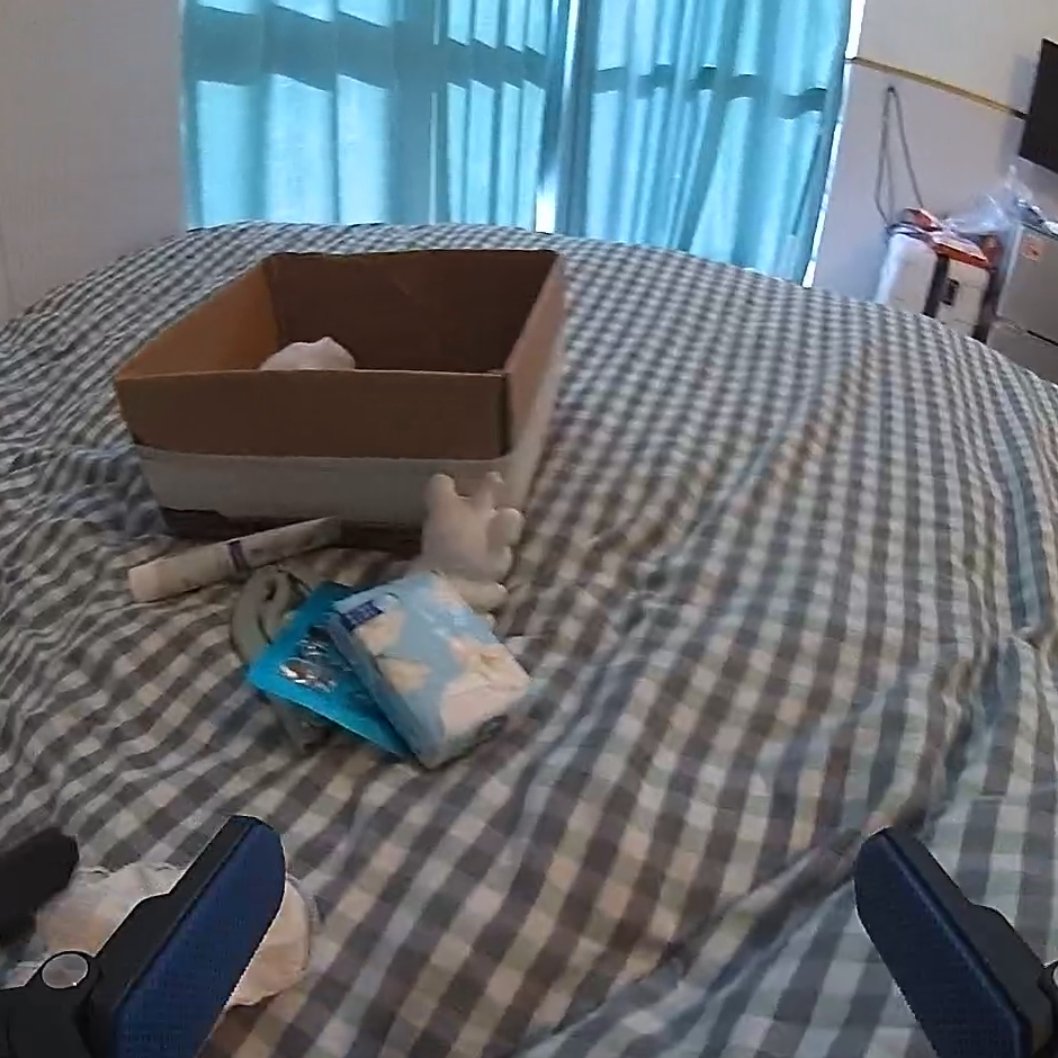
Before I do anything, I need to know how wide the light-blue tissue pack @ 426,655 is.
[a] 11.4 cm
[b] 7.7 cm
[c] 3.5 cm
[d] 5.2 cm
d
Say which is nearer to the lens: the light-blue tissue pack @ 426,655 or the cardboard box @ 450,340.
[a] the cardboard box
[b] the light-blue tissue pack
b
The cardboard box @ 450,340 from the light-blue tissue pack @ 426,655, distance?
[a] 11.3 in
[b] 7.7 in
a
